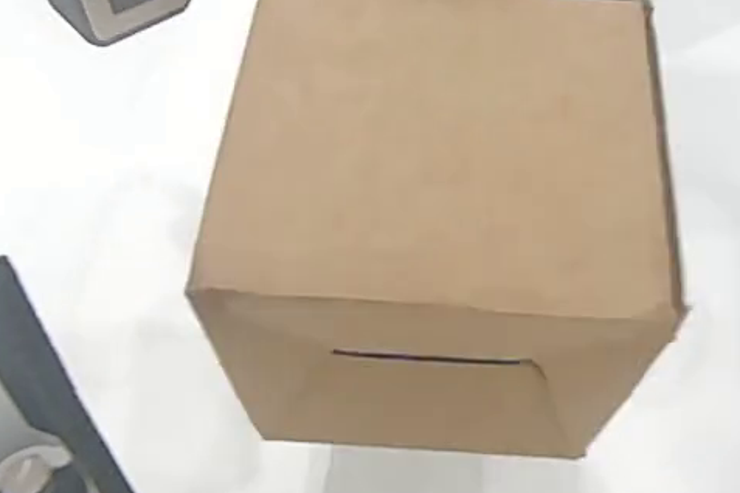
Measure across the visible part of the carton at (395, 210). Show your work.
Real span ≈ 7.9 cm
Edges: (206, 198), (677, 230)
Apparent span = √((677 − 206)² + (230 − 198)²) = 472 px
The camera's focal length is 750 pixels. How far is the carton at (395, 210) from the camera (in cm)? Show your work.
Depth = focal length × real span / apparent span = 750 × 7.9 / 472 = 12.6 cm
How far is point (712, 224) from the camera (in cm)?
32.9
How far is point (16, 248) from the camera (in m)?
0.299
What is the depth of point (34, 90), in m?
0.368
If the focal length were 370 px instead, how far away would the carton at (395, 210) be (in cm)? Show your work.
Depth = focal length × real span / apparent span = 370 × 7.9 / 472 = 6.2 cm
